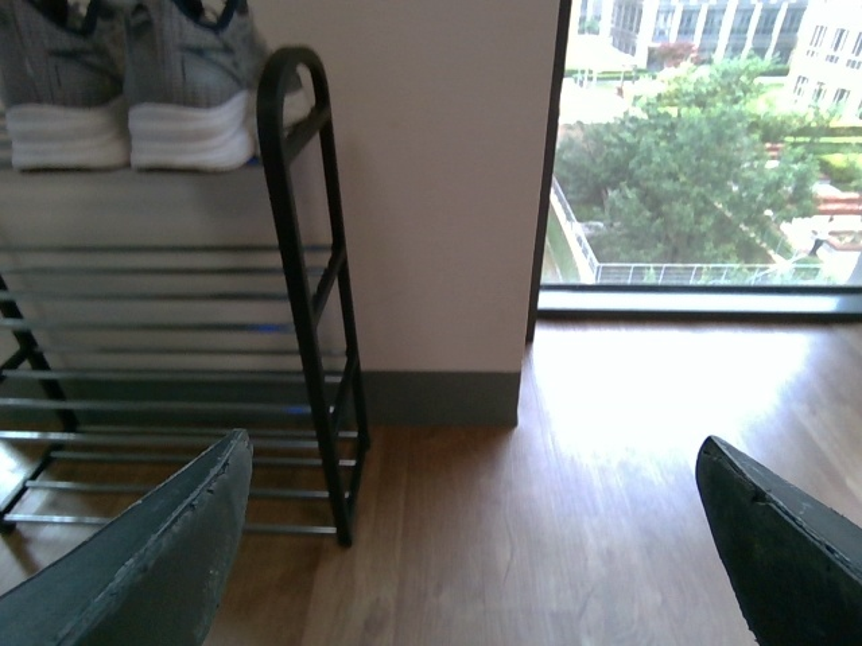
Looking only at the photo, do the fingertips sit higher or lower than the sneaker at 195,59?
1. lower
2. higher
1
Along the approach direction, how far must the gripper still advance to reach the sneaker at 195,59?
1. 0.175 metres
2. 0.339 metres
2
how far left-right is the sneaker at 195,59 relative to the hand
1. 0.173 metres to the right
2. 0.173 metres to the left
2
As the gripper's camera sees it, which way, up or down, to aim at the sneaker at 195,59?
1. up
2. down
1
